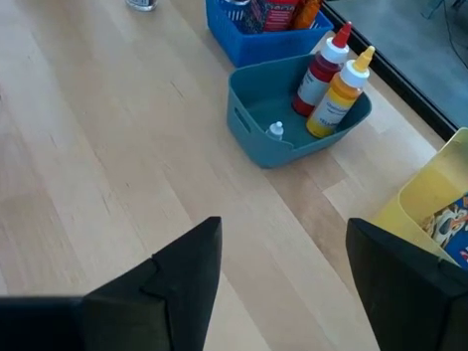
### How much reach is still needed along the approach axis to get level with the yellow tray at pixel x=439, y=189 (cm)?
That'd be 27.8 centimetres.

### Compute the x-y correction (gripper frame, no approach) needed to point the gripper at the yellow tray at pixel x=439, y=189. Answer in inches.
Shift 8.5 inches to the right and 4.0 inches down.

